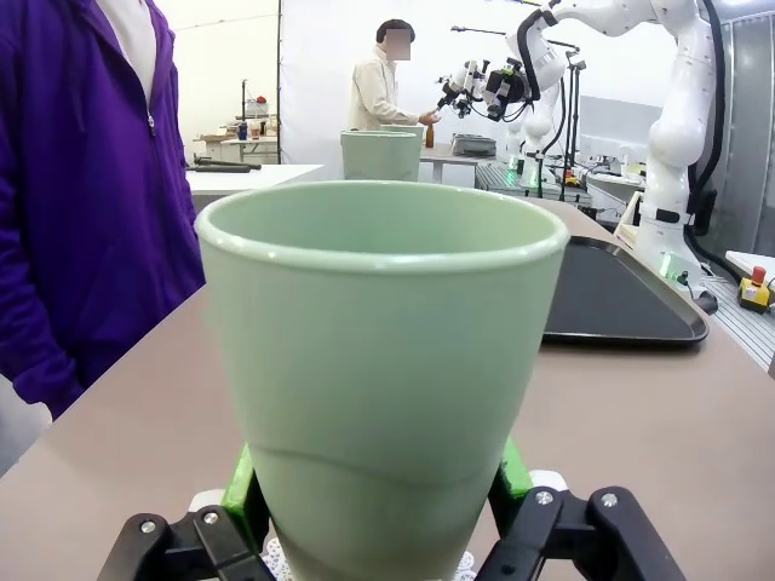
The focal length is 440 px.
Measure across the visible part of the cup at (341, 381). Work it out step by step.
Actual span ≈ 6.0 cm
Endpoints: (229, 381), (528, 381)
Span in the image = 528 − 229 = 299 px
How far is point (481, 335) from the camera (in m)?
0.07
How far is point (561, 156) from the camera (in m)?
2.26
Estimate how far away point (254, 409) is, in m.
0.08
